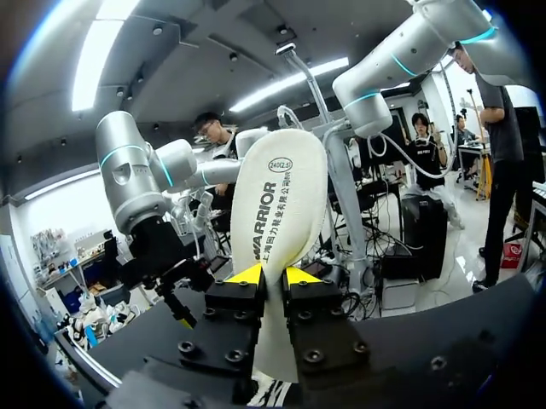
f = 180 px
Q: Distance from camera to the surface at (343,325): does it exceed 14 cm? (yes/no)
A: no
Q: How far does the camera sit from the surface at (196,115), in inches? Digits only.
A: 167.1
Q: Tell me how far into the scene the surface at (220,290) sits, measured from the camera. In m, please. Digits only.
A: 0.081
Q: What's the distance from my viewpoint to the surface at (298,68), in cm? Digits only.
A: 73.1
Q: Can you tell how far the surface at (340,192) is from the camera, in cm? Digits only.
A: 91.2
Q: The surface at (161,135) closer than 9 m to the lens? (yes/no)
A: yes
